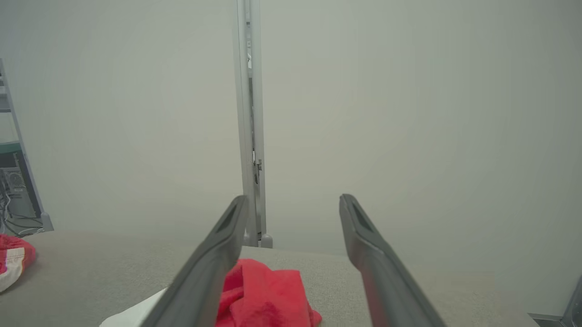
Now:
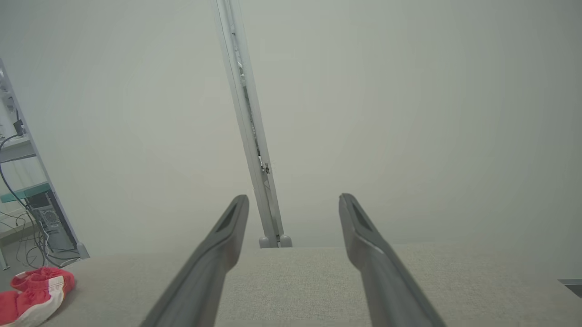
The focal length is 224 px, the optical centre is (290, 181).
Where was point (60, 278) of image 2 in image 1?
[20, 250]
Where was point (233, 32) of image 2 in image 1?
[248, 22]
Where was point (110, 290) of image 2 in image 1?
[75, 270]
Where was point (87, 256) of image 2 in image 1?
[51, 228]
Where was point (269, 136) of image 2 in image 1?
[268, 132]
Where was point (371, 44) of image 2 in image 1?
[383, 60]
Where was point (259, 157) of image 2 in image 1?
[253, 152]
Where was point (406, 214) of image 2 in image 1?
[389, 230]
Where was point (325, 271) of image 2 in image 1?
[310, 279]
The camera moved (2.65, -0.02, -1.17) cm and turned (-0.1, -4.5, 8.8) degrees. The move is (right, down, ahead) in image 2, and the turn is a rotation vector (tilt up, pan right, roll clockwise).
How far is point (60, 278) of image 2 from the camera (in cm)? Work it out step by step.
Match in image 1: (20, 250)
Lens distortion: too large to triangulate
Depth ≈ 39.2 cm
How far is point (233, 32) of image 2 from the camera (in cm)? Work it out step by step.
Match in image 1: (248, 22)
Lens distortion: small
Without the rotation = (248, 22) rotated by (0.1, 4.5, -8.8) degrees = (242, 31)
Shift in x = 242 - 233 = 9 px, too small to triangulate
Depth ≈ 61.5 cm
